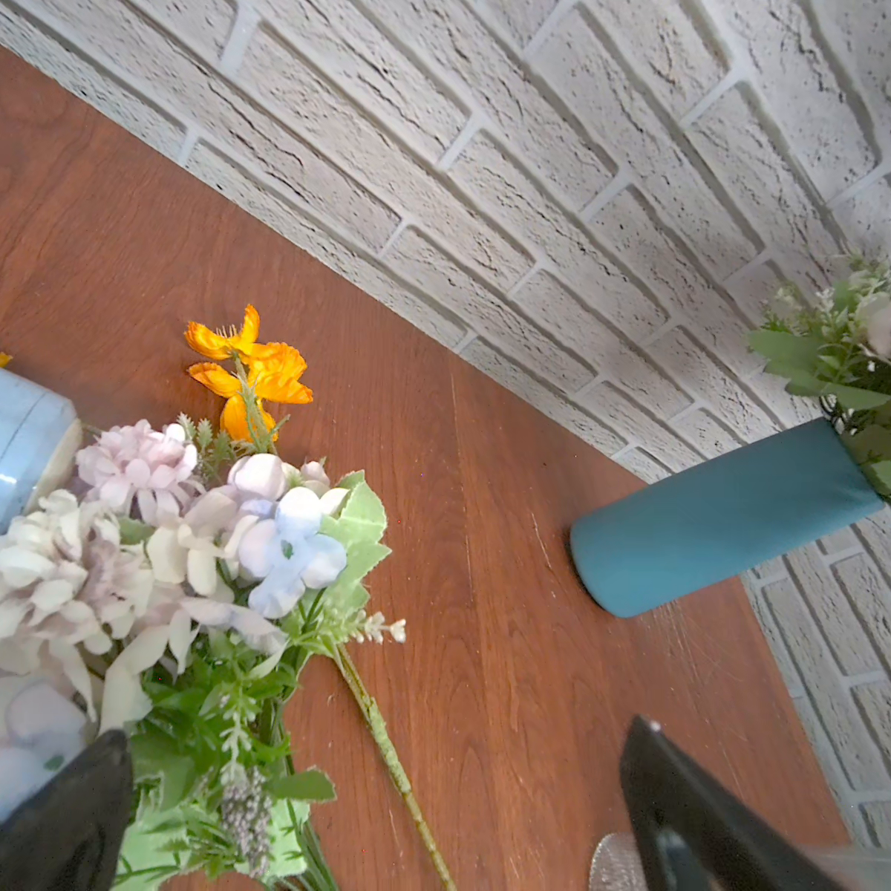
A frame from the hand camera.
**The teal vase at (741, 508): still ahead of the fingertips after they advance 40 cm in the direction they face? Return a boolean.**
False

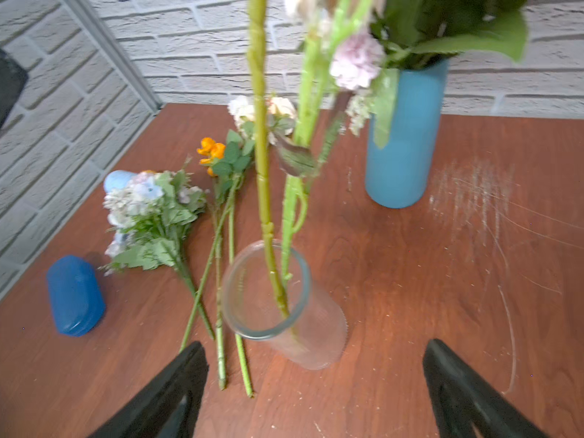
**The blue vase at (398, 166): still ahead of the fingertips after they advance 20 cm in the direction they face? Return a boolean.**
True

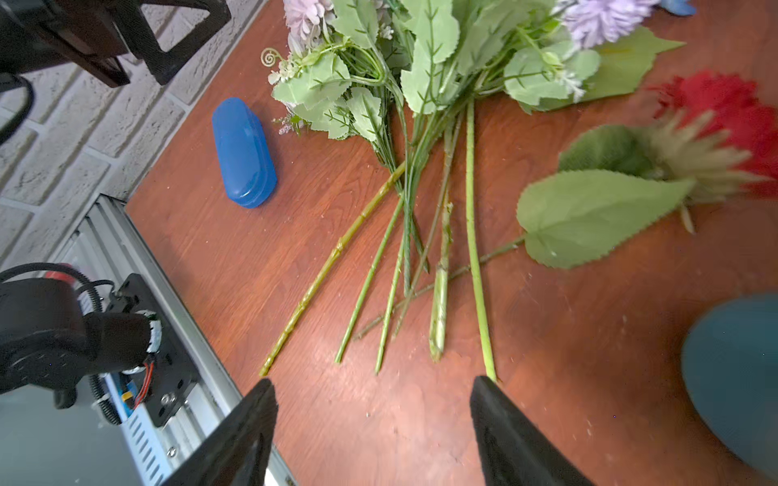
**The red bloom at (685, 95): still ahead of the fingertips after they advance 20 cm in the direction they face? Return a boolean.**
False

